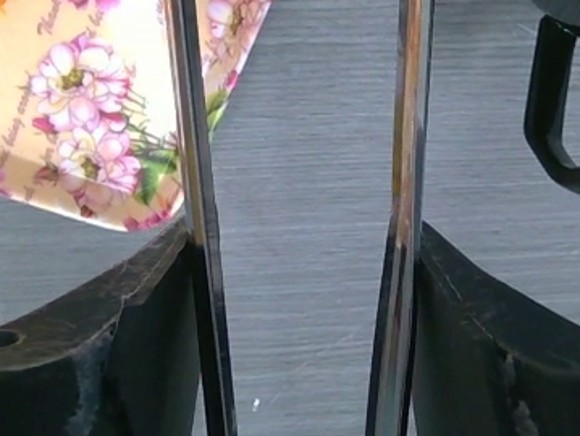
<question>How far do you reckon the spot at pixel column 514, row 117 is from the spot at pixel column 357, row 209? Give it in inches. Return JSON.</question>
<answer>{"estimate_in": 3}</answer>
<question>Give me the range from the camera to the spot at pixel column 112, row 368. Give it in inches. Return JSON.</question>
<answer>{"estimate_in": 3}</answer>
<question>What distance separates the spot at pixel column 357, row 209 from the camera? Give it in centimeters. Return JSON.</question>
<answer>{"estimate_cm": 28}</answer>
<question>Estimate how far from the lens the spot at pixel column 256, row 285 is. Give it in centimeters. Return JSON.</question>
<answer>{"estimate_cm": 30}</answer>
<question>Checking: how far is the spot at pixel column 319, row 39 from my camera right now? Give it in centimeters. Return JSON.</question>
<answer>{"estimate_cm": 24}</answer>
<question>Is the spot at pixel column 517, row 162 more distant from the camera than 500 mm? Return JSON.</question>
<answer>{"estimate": false}</answer>
